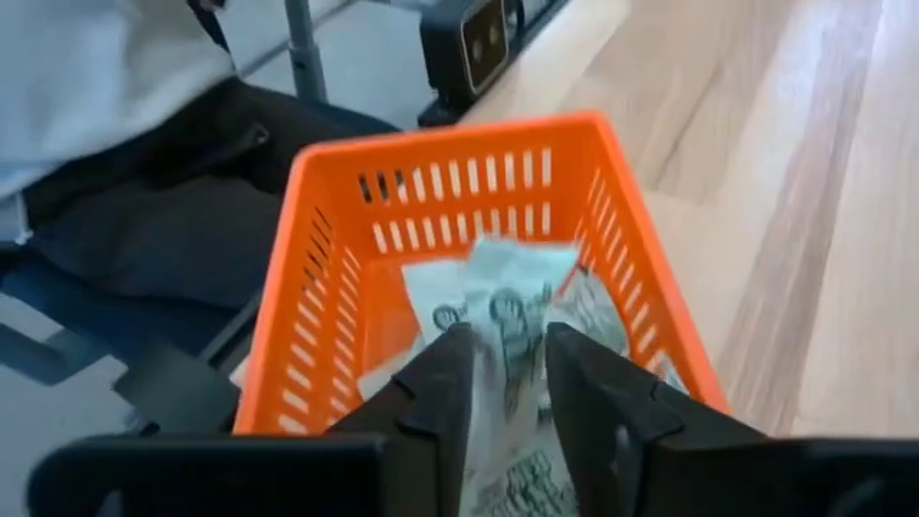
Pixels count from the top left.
> tool tip to the sachet @ (x=501, y=319), distance please
2.5 cm
